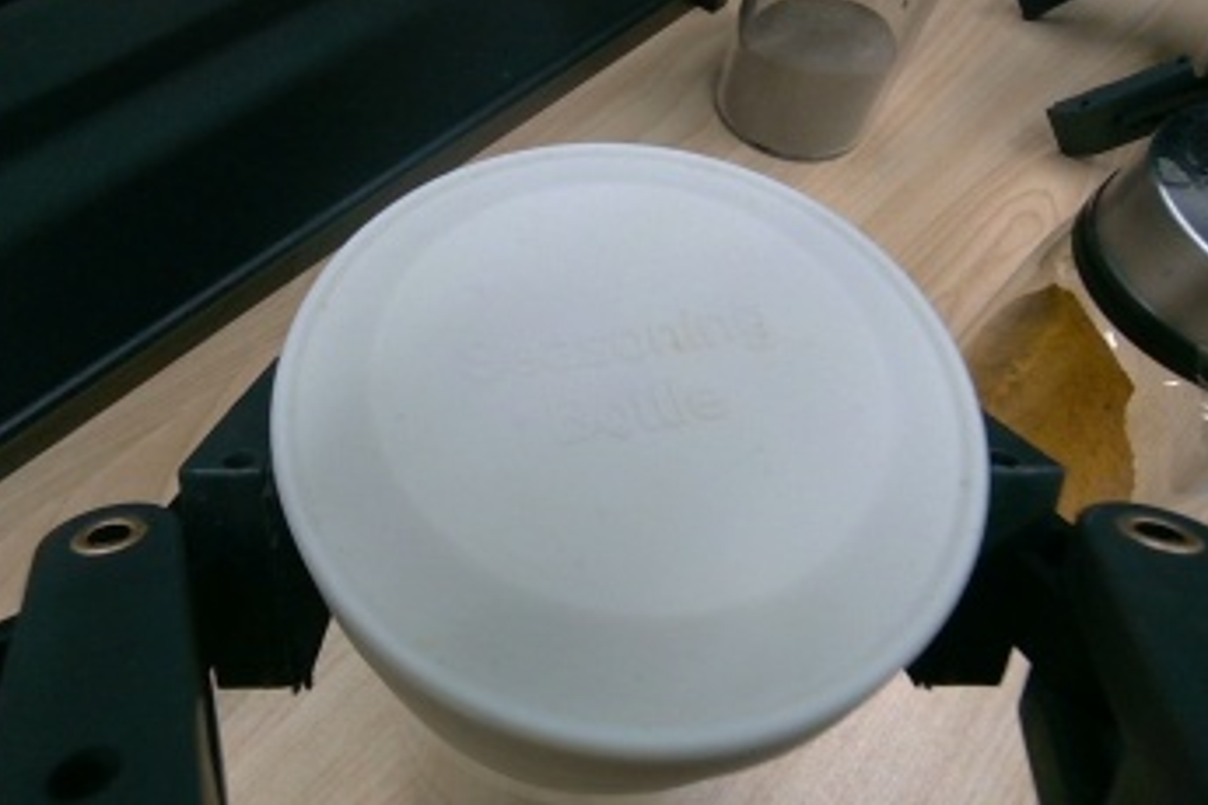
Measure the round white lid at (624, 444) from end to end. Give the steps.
Real size ≈ 6.9 cm
Edge pixels: (484, 163), (778, 752)
Size in the image = √((778 - 484)² + (752 - 163)²) = 658 px
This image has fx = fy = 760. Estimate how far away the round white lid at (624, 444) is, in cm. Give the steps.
Depth = focal length × real size / size in the image = 760 × 6.9 / 658 = 8.0 cm
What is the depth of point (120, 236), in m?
0.224
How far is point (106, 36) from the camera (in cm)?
27.8
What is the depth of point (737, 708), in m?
0.060
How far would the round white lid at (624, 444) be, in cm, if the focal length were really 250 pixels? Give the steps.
Depth = focal length × real size / size in the image = 250 × 6.9 / 658 = 2.6 cm
